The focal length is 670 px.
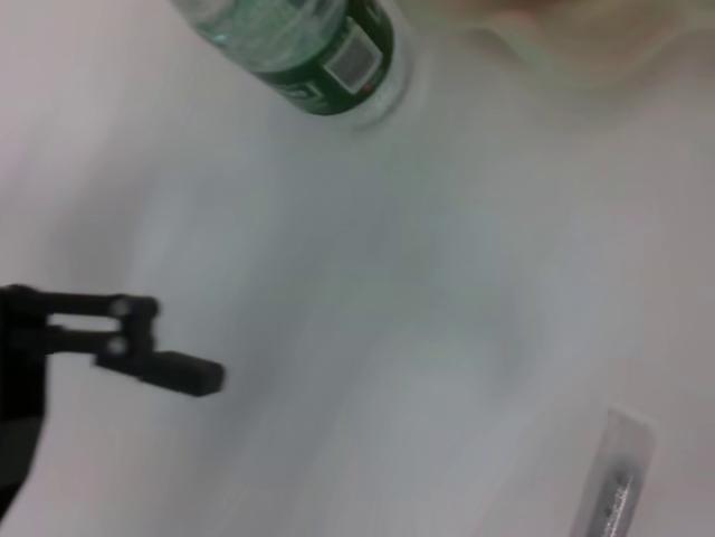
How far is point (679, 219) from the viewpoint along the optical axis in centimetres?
28.5

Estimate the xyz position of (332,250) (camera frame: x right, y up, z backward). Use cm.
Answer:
(-1.7, 1.0, -34.3)

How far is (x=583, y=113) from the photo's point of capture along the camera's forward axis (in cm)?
30.5

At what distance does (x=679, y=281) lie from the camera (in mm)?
282

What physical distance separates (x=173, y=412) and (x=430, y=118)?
0.205m

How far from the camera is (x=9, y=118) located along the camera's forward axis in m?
0.437

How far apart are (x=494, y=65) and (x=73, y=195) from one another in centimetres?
25.7

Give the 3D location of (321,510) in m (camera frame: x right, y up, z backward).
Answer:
(-0.021, -0.116, -0.328)

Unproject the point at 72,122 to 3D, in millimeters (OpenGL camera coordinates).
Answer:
(-179, 90, -417)

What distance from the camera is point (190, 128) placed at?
0.384 meters

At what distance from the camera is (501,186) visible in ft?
1.032

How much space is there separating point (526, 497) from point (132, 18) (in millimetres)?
345

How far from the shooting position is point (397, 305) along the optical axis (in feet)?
1.070

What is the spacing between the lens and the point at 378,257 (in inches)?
13.10

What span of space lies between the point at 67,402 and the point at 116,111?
0.172m

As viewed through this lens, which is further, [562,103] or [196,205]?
[196,205]

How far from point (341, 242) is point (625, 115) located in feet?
0.469

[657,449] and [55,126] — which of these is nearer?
[657,449]

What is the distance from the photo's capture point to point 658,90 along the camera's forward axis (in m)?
0.294

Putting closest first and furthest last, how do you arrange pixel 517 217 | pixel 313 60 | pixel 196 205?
pixel 313 60 → pixel 517 217 → pixel 196 205

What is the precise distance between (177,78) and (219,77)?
0.029 metres

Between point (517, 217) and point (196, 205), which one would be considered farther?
point (196, 205)

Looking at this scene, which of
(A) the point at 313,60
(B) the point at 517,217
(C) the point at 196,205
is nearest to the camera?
(A) the point at 313,60
